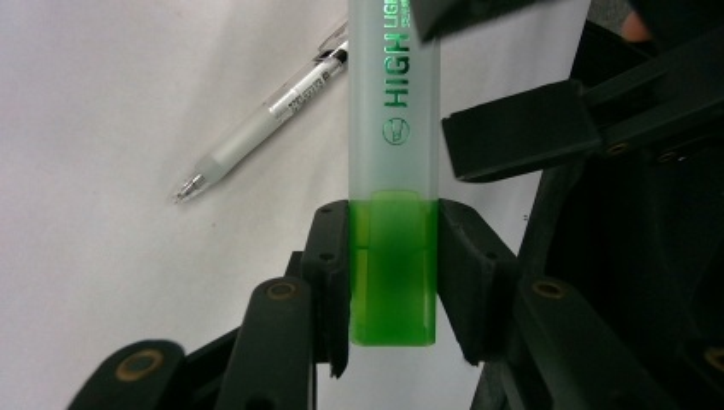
[request] What distance is pixel 383,231 from the camera at? I need it in inches. Reply in plain English.
[reply] 3 inches or so.
[request] Depth comparison between pixel 526,373 and pixel 205,205: which is farther? Reply in plain English.
[reply] I'd go with pixel 205,205.
[request] how far away is pixel 506,171 from the camera in this shot
I need it in inches. Reply in plain English.
[reply] Maybe 4 inches.
